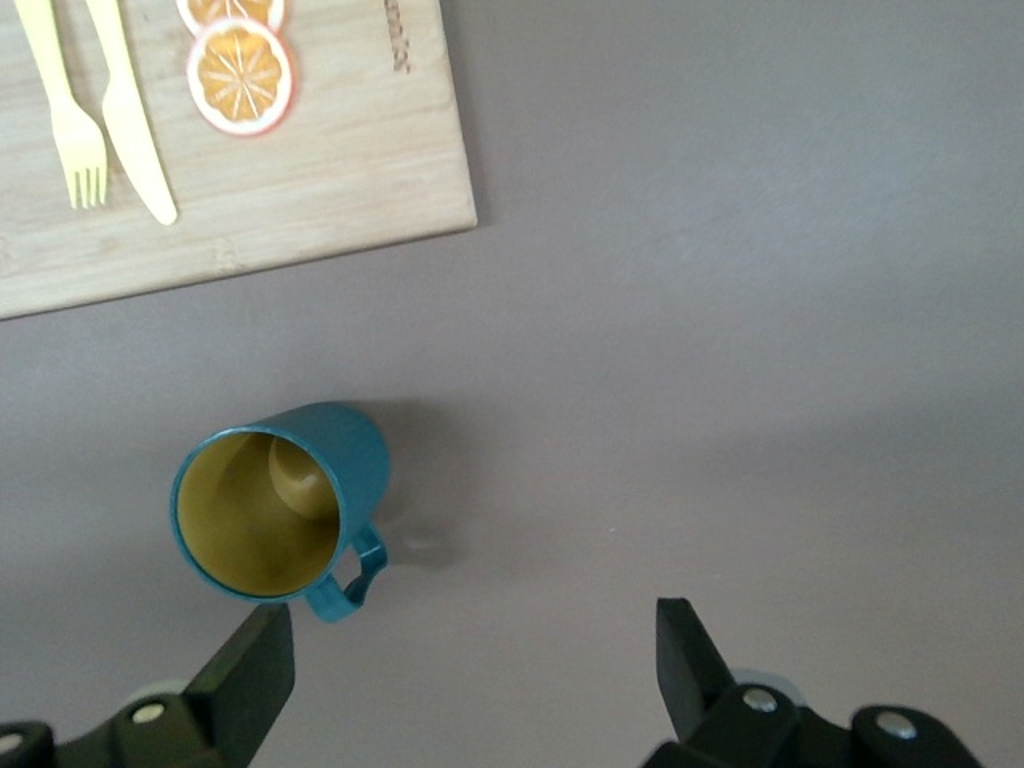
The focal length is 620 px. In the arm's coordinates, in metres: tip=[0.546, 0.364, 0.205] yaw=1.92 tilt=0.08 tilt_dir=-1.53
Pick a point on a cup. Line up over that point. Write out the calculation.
Cup: pixel (276, 495)
Going straight down, the gripper lands at: (522, 456)
Offset right in the image ≈ -0.144 m
Offset up in the image ≈ -0.021 m
Image right, in the arm's axes = (cos(yaw), sin(yaw)) = (cos(1.92), sin(1.92)) = (-0.342, 0.940)
Image up, in the arm's axes = (-sin(yaw), cos(yaw)) = (-0.940, -0.342)
Move = offset right × image right + offset up × image up = -0.144 × (-0.342, 0.940) + (-0.021) × (-0.940, -0.342) = (0.069, -0.128) m
New position = tip + move = (0.546, 0.364) + (0.069, -0.128) = (0.615, 0.236) m
Distance to move = √(0.069² + (-0.128)²) = 0.145 m
Lined up already (within 0.02 m)? 0.145 ≥ 0.02, so no
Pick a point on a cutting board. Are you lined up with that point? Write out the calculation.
Cutting board: pixel (360, 168)
Going straight down, the gripper lands at: (522, 456)
Offset right in the image ≈ -0.085 m
Offset up in the image ≈ 0.162 m
Image right, in the arm's axes = (cos(yaw), sin(yaw)) = (cos(1.92), sin(1.92)) = (-0.342, 0.940)
Image up, in the arm's axes = (-sin(yaw), cos(yaw)) = (-0.940, -0.342)
Move = offset right × image right + offset up × image up = -0.085 × (-0.342, 0.940) + 0.162 × (-0.940, -0.342) = (-0.123, -0.135) m
New position = tip + move = (0.546, 0.364) + (-0.123, -0.135) = (0.423, 0.229) m
Distance to move = √((-0.123)² + (-0.135)²) = 0.183 m
Lined up (within 0.02 m)? 0.183 ≥ 0.02, so no
